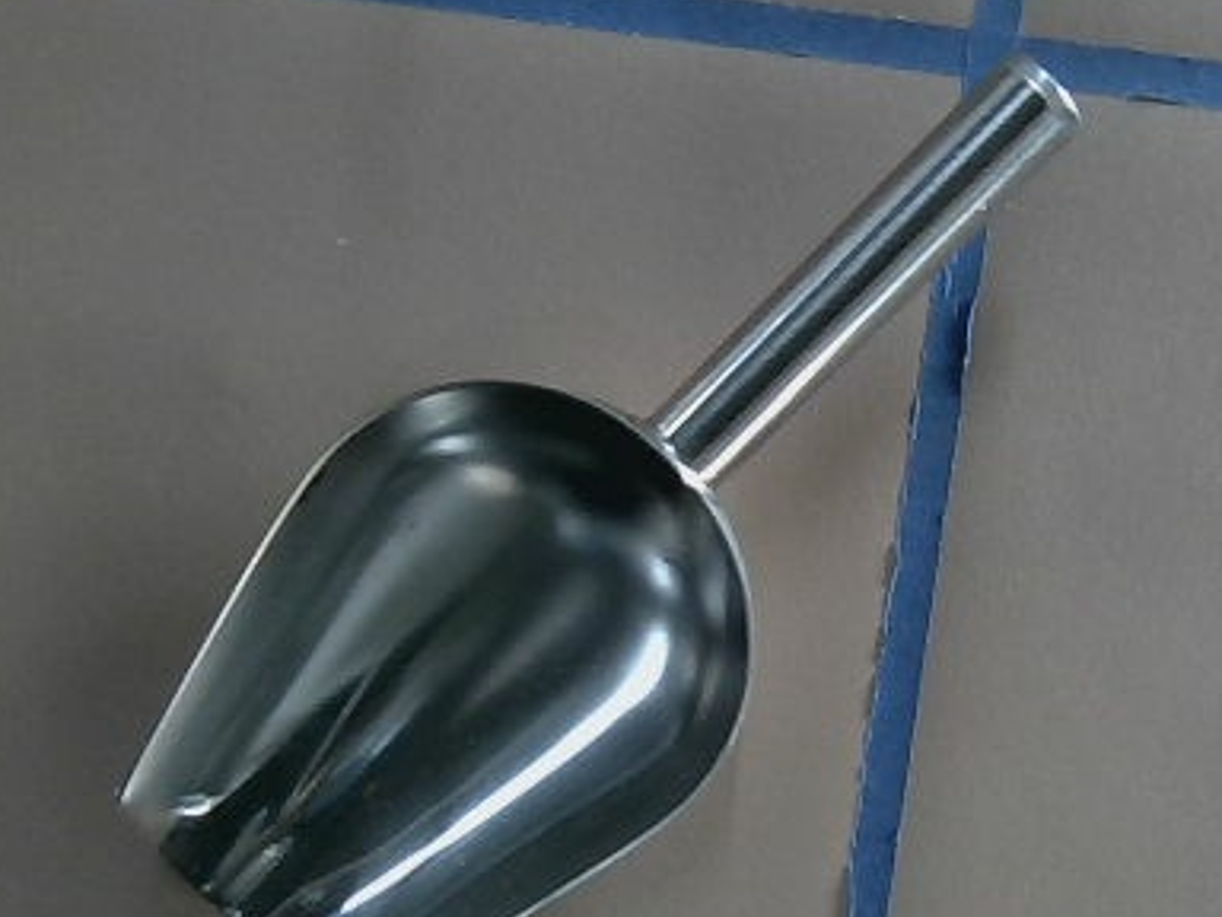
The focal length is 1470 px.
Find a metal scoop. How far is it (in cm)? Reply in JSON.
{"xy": [463, 670], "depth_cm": 29.7}
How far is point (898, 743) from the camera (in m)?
0.326
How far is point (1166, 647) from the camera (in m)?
0.323
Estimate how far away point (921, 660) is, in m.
0.324
